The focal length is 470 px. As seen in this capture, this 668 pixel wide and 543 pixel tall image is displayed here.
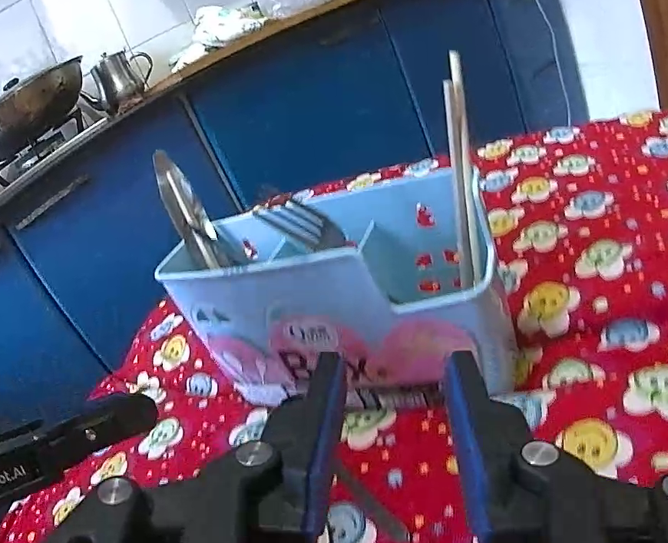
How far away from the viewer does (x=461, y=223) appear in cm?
23.8

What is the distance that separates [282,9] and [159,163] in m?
1.01

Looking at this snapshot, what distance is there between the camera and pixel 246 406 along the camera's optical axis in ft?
1.03

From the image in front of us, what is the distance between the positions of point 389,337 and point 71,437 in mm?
155

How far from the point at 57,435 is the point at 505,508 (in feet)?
0.56

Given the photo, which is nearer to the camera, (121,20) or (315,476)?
(315,476)

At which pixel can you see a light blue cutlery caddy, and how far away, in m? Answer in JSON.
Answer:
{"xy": [314, 297], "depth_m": 0.225}

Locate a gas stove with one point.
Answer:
[38, 159]

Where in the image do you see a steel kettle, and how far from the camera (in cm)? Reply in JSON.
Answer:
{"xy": [118, 78], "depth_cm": 101.3}

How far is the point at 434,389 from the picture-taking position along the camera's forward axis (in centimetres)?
24.4

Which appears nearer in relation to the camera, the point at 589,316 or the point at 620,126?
the point at 589,316

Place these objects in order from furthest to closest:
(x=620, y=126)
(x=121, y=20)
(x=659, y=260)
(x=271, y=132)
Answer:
(x=121, y=20) > (x=271, y=132) > (x=620, y=126) > (x=659, y=260)

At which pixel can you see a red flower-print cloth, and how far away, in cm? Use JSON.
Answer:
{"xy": [659, 297], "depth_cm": 22.6}

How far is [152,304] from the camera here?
80.7cm

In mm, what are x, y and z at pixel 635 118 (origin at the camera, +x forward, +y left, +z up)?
(397, -309, 158)

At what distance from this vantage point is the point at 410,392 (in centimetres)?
25.0

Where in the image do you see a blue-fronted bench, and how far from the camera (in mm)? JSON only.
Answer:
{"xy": [252, 97], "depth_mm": 813}

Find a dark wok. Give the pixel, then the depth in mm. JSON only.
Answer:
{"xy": [22, 105], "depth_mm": 707}

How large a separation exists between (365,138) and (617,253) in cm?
76.4

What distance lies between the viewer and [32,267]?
26.55 inches

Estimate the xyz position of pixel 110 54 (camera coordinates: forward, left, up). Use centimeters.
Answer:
(99.0, 57.3, 52.1)

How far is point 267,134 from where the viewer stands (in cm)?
85.0

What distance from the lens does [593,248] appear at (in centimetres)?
28.1
